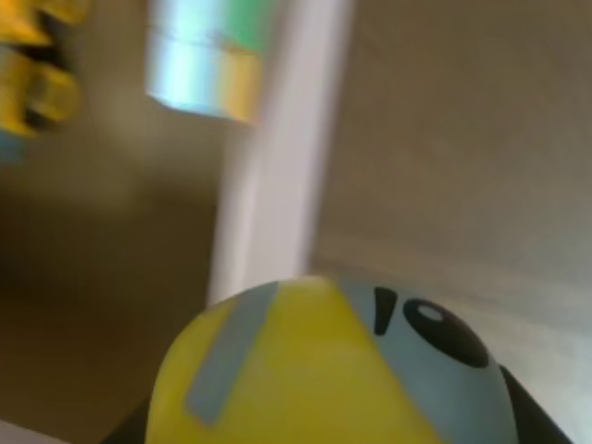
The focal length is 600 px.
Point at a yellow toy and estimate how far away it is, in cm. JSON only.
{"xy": [332, 404], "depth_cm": 6.6}
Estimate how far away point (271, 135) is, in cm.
17.7
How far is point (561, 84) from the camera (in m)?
0.227
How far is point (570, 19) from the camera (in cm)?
22.1
